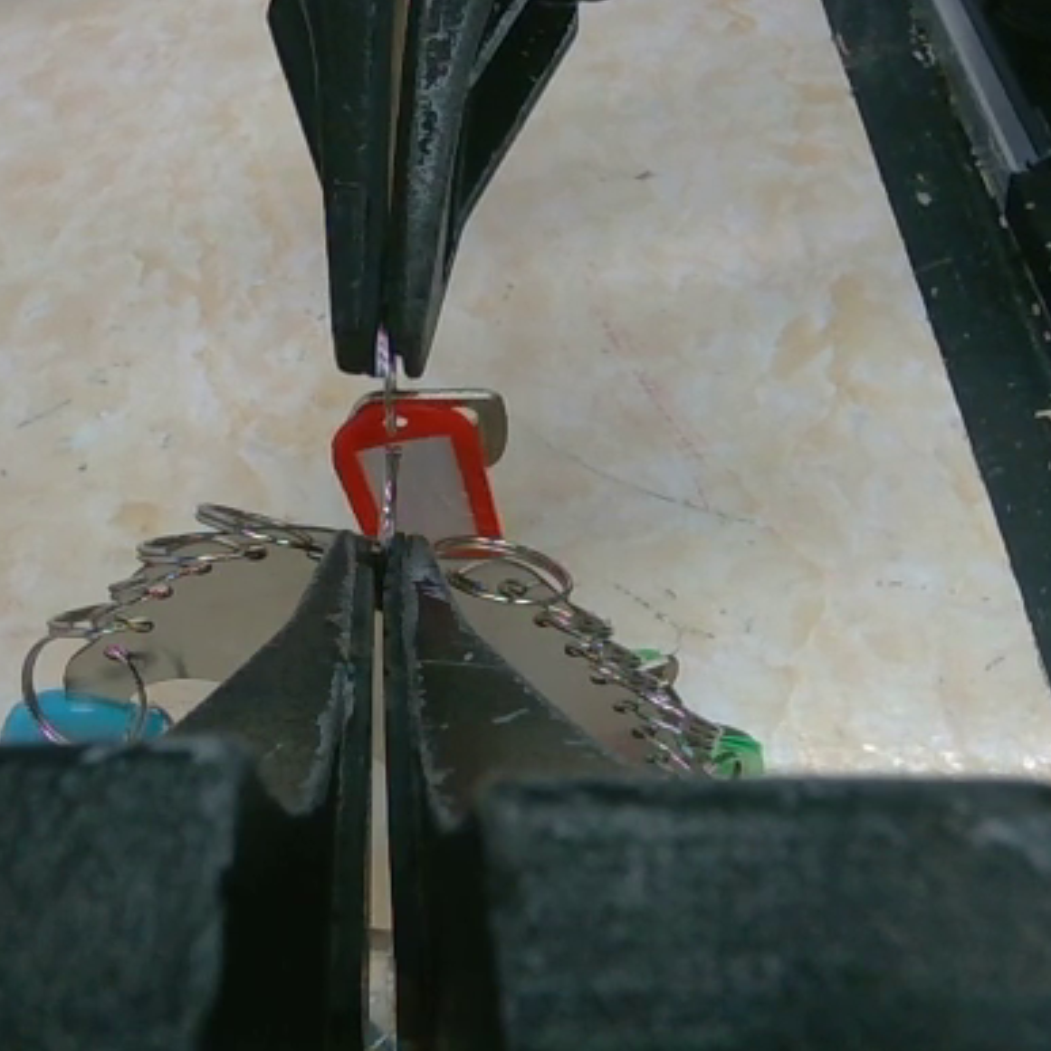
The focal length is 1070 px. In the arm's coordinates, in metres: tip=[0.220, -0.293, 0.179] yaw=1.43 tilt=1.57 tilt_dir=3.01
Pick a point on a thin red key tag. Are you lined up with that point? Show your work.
Thin red key tag: pixel (452, 438)
Spot straight below the gripper: (593, 898)
Offset right in the image ≈ 0.011 m (measured in the arm's xy plane; from this camera angle, the point appears left of the landing spot)
Offset up in the image ≈ 0.017 m
Image right, in the arm's axes = (cos(yaw), sin(yaw)) = (cos(1.43), sin(1.43)) = (0.140, 0.990)
Image up, in the arm's axes = (-sin(yaw), cos(yaw)) = (-0.990, 0.140)
Move = offset right * image right + offset up * image up = 0.011 * (0.140, 0.990) + 0.017 * (-0.990, 0.140) = (-0.015, 0.013) m
Goal = tip + move = (0.220, -0.293) + (-0.015, 0.013) = (0.205, -0.280) m
Distance to move = sqrt((-0.015)^2 + 0.013^2) = 0.01985 m
Lined up (within 0.02 m)? 0.01985 < 0.02, so yes
